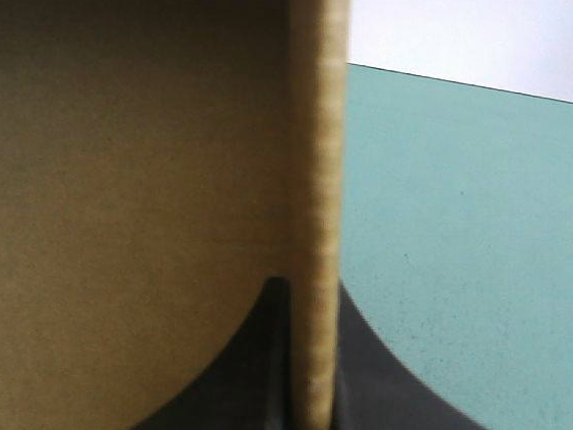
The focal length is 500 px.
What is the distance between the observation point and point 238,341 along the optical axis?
9.0 cm

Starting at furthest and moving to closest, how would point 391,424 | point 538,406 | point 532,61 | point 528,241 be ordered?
point 532,61, point 528,241, point 538,406, point 391,424

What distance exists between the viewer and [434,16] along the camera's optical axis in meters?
0.536

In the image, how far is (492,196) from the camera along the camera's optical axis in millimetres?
480

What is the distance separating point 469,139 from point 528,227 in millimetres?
105

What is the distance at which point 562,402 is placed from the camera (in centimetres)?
39.9

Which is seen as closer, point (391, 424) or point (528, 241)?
point (391, 424)

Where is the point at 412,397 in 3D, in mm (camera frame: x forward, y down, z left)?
(73, 26, -18)

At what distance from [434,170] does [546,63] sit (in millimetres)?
190

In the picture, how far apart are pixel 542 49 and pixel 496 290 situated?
0.280 m

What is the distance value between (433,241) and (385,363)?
15.41 inches

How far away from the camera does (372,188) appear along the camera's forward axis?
47.9cm

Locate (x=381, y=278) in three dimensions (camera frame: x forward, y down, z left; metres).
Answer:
(0.439, 0.054, -0.082)

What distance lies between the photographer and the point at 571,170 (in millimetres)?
497

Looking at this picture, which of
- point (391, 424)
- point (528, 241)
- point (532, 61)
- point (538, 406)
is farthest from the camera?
point (532, 61)

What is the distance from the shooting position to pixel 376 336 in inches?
3.57

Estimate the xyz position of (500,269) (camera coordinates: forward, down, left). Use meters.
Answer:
(0.446, 0.048, -0.189)

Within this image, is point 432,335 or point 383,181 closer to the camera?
point 432,335

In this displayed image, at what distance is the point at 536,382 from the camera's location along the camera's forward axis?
0.405 meters

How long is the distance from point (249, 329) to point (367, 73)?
495 millimetres

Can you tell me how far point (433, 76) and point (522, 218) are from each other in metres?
0.187

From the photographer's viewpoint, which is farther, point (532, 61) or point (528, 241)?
point (532, 61)

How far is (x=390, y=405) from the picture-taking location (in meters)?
0.071
